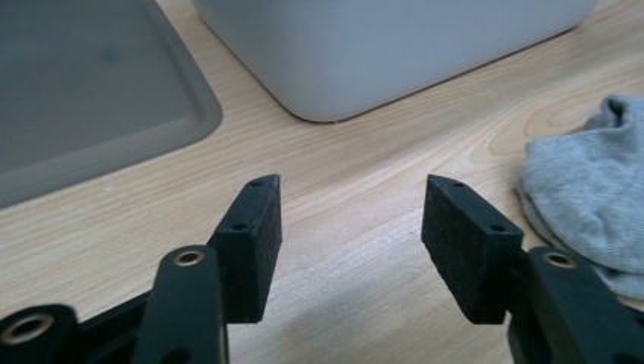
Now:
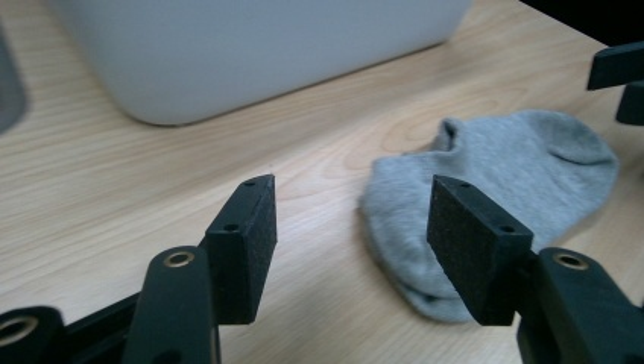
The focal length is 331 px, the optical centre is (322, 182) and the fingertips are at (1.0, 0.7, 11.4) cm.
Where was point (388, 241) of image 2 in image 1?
[558, 216]
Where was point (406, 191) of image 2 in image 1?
[573, 168]
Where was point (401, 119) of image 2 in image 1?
[541, 106]
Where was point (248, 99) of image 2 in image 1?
[391, 96]
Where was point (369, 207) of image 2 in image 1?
[532, 184]
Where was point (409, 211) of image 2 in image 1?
[579, 187]
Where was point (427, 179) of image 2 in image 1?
[594, 158]
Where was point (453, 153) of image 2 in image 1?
[623, 129]
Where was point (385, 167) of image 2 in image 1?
[542, 148]
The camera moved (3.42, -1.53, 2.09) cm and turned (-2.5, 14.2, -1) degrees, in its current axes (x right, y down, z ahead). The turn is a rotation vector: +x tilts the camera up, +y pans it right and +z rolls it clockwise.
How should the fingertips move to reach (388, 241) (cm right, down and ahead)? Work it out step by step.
Same point in image 1: (558, 216)
Lens distortion: small
With the camera's turn undone = (558, 216) rotated by (2.5, -14.2, 1) degrees = (450, 201)
Parallax in x = 450 - 388 = 62 px
Pixels from centre = 450 - 322 = 128 px
Depth = (focal length · move right - pixels from centre · move ahead) / parallax = (331 · 3.42 - 128 · 2.09) / 62 = (1132.02 - 267.52) / 62 = 864.5 / 62 = 13.9 cm
Right of the camera = (x - centre x) · depth / focal length = (388 - 322) · 13.9 / 331 = 2.8 cm
Down from the camera = (y - centre y) · depth / focal length = (241 - 182) · 13.9 / 331 = 2.5 cm
Offset = (right, down, depth) - fingertips = (2.8, 2.5, 13.9) - (1.0, 0.7, 11.4) = (1.8, 1.8, 2.5) cm
If I closed now, would that point be between the fingertips? no
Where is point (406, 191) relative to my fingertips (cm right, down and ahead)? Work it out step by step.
Same point in image 1: (573, 168)
Lens distortion: small
With the camera's turn undone = (573, 168) rotated by (2.5, -14.2, 1) degrees = (463, 159)
Parallax in x = 463 - 406 = 57 px
Pixels from centre = 463 - 322 = 141 px
Depth = (focal length · move right - pixels from centre · move ahead) / parallax = (331 · 3.42 - 141 · 2.09) / 57 = (1132.02 - 294.69) / 57 = 837.33 / 57 = 14.7 cm
Right of the camera = (x - centre x) · depth / focal length = (406 - 322) · 14.7 / 331 = 3.7 cm
Down from the camera = (y - centre y) · depth / focal length = (191 - 182) · 14.7 / 331 = 0.4 cm
Offset = (right, down, depth) - fingertips = (3.7, 0.4, 14.7) - (1.0, 0.7, 11.4) = (2.7, -0.3, 3.3) cm
If I closed now, would that point be between the fingertips? no
